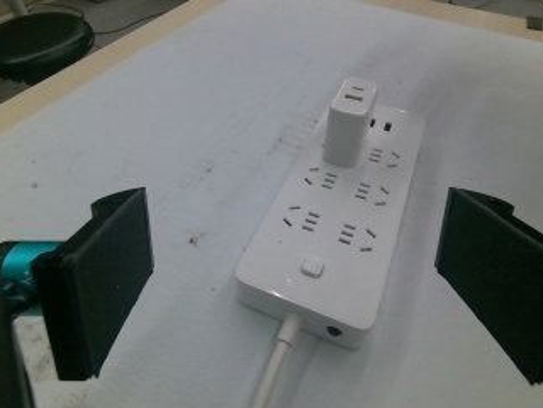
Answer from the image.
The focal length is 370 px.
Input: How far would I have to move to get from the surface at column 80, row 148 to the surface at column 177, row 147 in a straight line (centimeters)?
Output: Somewhere around 9.2 centimeters.
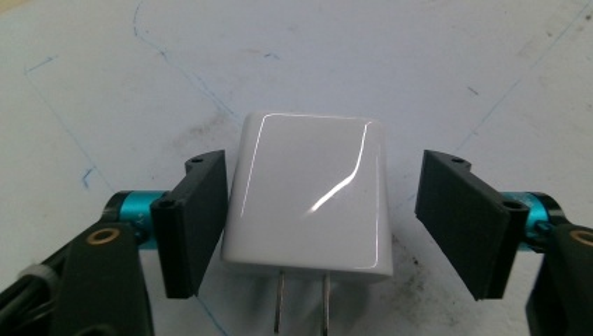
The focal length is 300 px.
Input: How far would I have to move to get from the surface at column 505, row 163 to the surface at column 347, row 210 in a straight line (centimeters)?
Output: Somewhere around 8.3 centimeters.
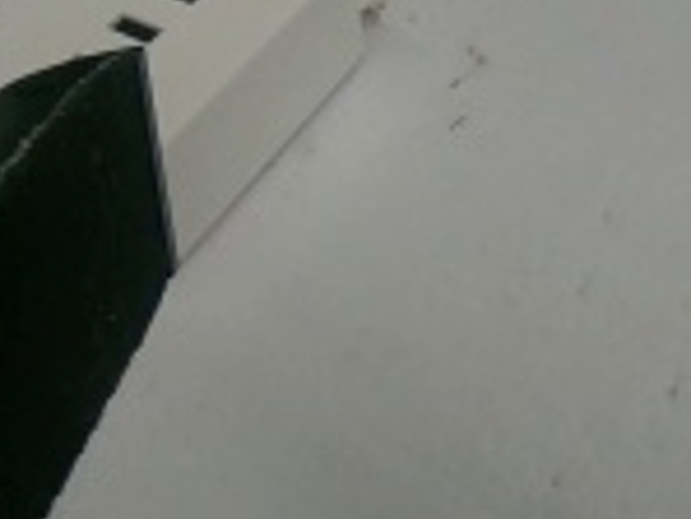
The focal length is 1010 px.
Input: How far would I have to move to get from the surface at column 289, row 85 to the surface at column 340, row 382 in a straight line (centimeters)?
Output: Somewhere around 6.8 centimeters.
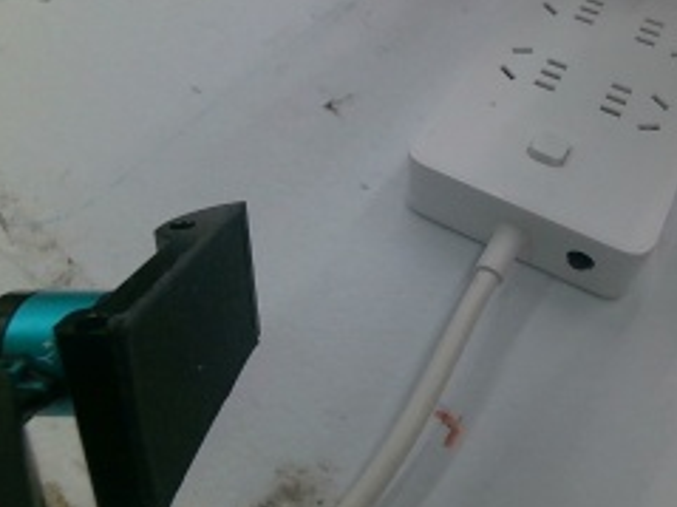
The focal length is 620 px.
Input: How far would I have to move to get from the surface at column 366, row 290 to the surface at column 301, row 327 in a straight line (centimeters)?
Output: Somewhere around 2.5 centimeters.
